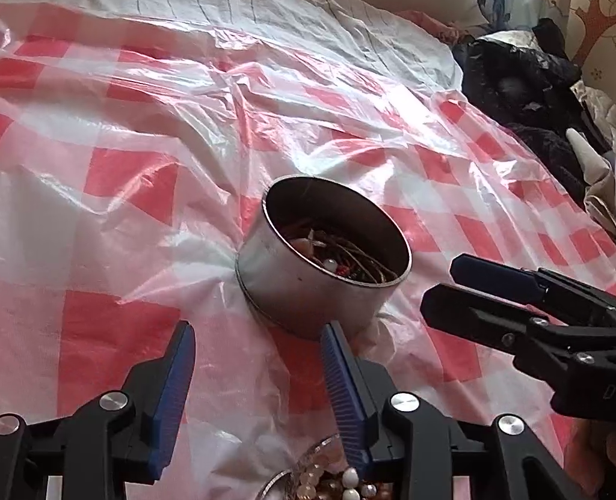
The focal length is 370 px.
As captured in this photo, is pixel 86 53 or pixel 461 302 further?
pixel 86 53

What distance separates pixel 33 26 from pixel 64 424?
415 millimetres

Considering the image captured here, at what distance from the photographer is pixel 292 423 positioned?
16.7 cm

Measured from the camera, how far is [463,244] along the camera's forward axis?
331 mm

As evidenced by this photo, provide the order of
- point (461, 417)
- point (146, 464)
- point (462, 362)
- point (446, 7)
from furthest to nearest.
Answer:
point (446, 7), point (462, 362), point (461, 417), point (146, 464)

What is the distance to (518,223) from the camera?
1.415 ft

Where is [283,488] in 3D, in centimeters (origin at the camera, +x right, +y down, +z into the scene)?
(-0.7, 10.8, 14.4)

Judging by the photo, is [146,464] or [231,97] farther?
[231,97]

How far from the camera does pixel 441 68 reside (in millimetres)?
840

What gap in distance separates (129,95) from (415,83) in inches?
24.29

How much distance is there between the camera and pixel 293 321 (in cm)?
19.9

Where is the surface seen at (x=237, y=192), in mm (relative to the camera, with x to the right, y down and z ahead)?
(-49, -40, 252)

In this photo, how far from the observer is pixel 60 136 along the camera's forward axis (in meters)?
0.183

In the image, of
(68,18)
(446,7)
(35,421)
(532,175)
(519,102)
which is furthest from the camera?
(446,7)

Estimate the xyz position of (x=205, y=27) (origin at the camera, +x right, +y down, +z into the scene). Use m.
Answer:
(-0.117, -0.272, 0.382)

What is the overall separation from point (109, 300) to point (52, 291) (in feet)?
0.085

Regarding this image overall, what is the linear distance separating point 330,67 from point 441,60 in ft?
1.880

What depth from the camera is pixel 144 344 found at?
0.146 metres

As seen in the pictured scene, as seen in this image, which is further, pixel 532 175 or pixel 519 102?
pixel 519 102

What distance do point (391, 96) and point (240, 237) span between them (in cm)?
43.0

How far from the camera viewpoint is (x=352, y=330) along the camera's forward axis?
0.695 ft

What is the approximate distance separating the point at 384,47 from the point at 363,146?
20.21 inches

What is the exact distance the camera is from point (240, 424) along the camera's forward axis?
0.152m
